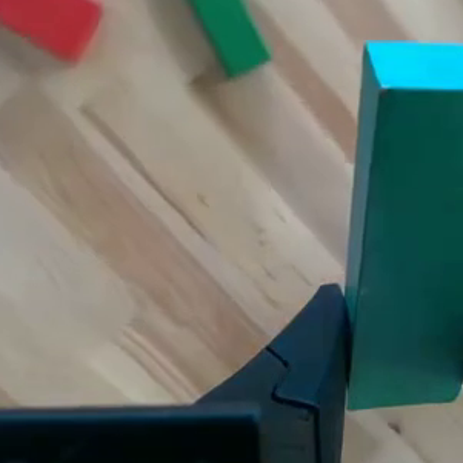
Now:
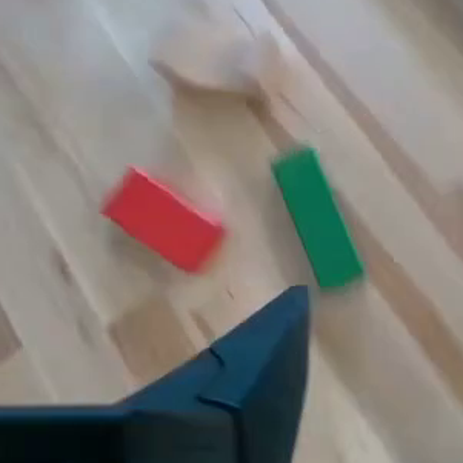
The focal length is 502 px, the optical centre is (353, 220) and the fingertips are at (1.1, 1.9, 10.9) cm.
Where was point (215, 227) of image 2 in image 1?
[94, 5]
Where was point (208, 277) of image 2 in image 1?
[89, 64]
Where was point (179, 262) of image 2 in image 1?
[48, 46]
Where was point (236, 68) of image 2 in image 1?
out of view
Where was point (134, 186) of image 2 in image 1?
out of view
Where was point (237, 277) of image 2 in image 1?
[125, 63]
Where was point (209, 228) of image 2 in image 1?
[87, 5]
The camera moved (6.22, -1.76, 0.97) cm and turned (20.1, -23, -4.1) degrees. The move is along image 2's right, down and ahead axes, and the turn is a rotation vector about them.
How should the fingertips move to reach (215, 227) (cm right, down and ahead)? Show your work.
In image 1: (94, 5)
Lens distortion: small
Corrected for the turn = (94, 5) rotated by (-20.1, 23, 4.1) degrees = (334, 198)
Disparity in x = 334 - 215 = 119 px
Pixels from centre = 334 - 353 = -19 px
Depth = (focal length * move right - pixels from centre * move ahead) / disparity = (502 * 6.22 - (-19) * 0.97) / 119 = (3122.44 - (-18.43)) / 119 = 3140.87 / 119 = 26.4 cm
Right of the camera = (x - centre x) * depth / focal length = (215 - 353) * 26.4 / 502 = -7.3 cm
Down from the camera = (y - centre y) * depth / focal length = (227 - 220) * 26.4 / 502 = 0.4 cm
From the fingertips = (right, down, depth) - fingertips = (-7.3, 0.4, 26.4) - (1.1, 1.9, 10.9) = (-8.4, -1.5, 15.5) cm
Between the fingers? no
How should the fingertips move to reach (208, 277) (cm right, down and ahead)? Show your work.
In image 1: (89, 64)
Lens distortion: small
Corrected for the turn = (89, 64) rotated by (-20.1, 23, 4.1) degrees = (323, 245)
Disparity in x = 323 - 208 = 115 px
Pixels from centre = 323 - 353 = -30 px
Depth = (focal length * move right - pixels from centre * move ahead) / disparity = (502 * 6.22 - (-30) * 0.97) / 115 = (3122.44 - (-29.1)) / 115 = 3151.54 / 115 = 27.4 cm
Right of the camera = (x - centre x) * depth / focal length = (208 - 353) * 27.4 / 502 = -7.9 cm
Down from the camera = (y - centre y) * depth / focal length = (277 - 220) * 27.4 / 502 = 3.1 cm
From the fingertips = (right, down, depth) - fingertips = (-7.9, 3.1, 27.4) - (1.1, 1.9, 10.9) = (-9.0, 1.2, 16.5) cm
Between the fingers? no
